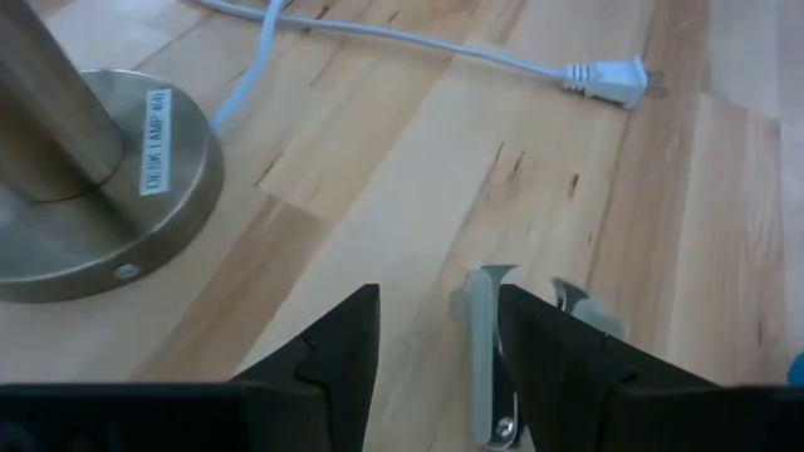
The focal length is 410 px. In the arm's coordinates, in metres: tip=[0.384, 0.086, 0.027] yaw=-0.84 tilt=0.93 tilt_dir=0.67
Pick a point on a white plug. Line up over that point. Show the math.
White plug: pixel (612, 80)
Where the gripper would land: (424, 344)
Offset right in the picture ≈ 0.096 m
Offset up in the picture ≈ 0.131 m
Picture right, in the arm's axes = (cos(yaw), sin(yaw)) = (cos(-0.84), sin(-0.84)) = (0.667, -0.745)
Picture up, in the arm's axes = (-sin(yaw), cos(yaw)) = (0.745, 0.667)
Move = offset right × picture right + offset up × picture up = 0.096 × (0.667, -0.745) + 0.131 × (0.745, 0.667) = (0.162, 0.016) m
Goal = tip + move = (0.384, 0.086) + (0.162, 0.016) = (0.546, 0.102) m
Distance to move = √(0.162² + 0.016²) = 0.163 m
Lined up already (within 0.02 m)? 0.163 ≥ 0.02, so no
